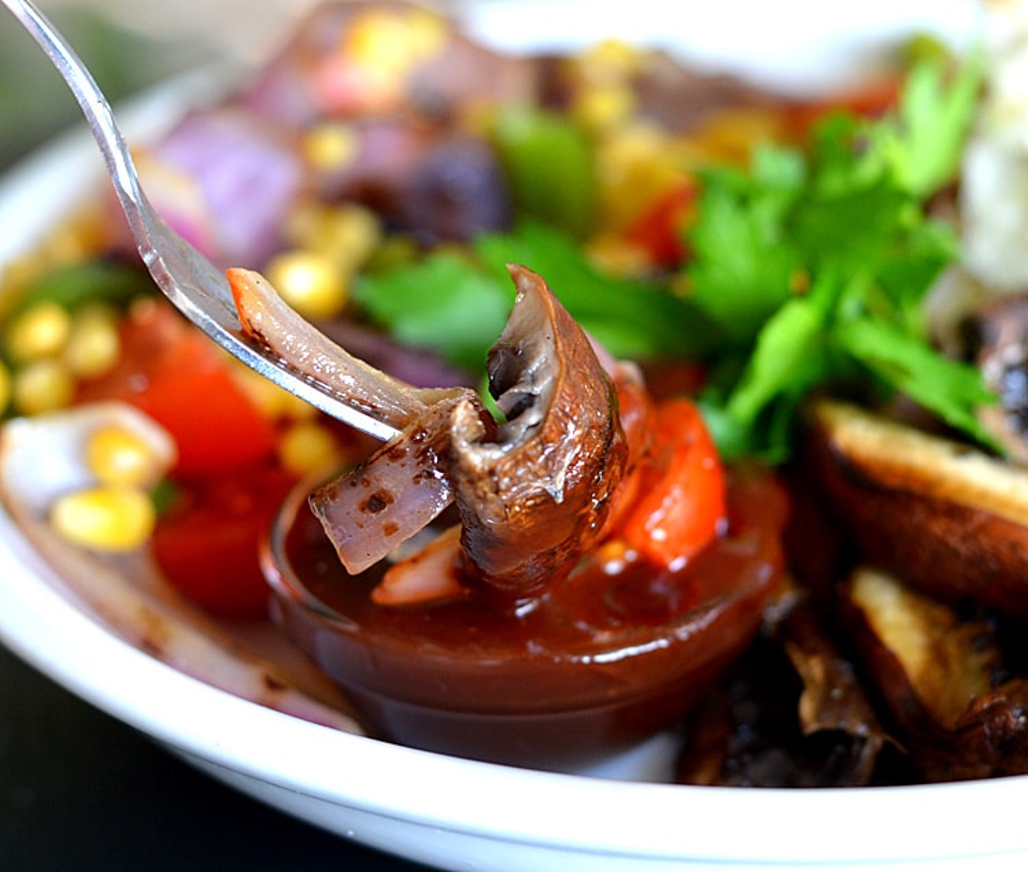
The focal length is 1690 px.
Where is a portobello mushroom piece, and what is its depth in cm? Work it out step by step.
Pixel: (539, 450)
Edges: (517, 598), (547, 285)
Apparent size = sqrt((547 - 517)^2 + (598 - 285)^2) = 314 px
Real size: about 2.7 cm
Distance from the camera = focal length * real size / apparent size = 1690 * 2.7 / 314 = 14.5 cm
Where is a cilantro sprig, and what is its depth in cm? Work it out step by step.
Pixel: (751, 276)
Edges: (373, 320), (954, 237)
Apparent size = sqrt((954 - 373)^2 + (320 - 237)^2) = 587 px
Real size: about 6.9 cm
Distance from the camera = focal length * real size / apparent size = 1690 * 6.9 / 587 = 19.9 cm
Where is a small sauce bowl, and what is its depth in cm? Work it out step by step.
Pixel: (537, 646)
Edges: (307, 654), (760, 621)
Apparent size = sqrt((760 - 307)^2 + (654 - 621)^2) = 454 px
Real size: about 4.4 cm
Distance from the camera = focal length * real size / apparent size = 1690 * 4.4 / 454 = 16.4 cm
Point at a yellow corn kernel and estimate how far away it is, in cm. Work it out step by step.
Pixel: (104, 517)
Edges: (50, 516), (155, 520)
Apparent size = sqrt((155 - 50)^2 + (520 - 516)^2) = 105 px
Real size: about 1.3 cm
Distance from the camera = focal length * real size / apparent size = 1690 * 1.3 / 105 = 20.9 cm
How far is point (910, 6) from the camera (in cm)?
29.3
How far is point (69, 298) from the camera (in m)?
0.227
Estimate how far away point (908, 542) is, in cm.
17.0
